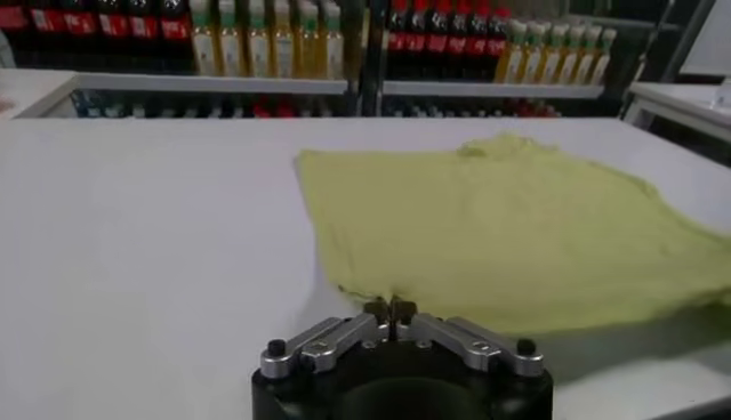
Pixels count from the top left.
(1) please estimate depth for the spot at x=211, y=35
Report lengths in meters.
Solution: 1.020 meters
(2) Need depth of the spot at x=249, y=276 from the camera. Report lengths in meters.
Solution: 0.351 meters
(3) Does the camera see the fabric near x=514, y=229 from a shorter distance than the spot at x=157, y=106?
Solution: yes
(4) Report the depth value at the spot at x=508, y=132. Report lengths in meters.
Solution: 0.725 meters
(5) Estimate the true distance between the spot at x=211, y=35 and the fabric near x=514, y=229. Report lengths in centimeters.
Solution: 96.8 centimeters
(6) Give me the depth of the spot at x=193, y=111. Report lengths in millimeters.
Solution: 1236 millimeters
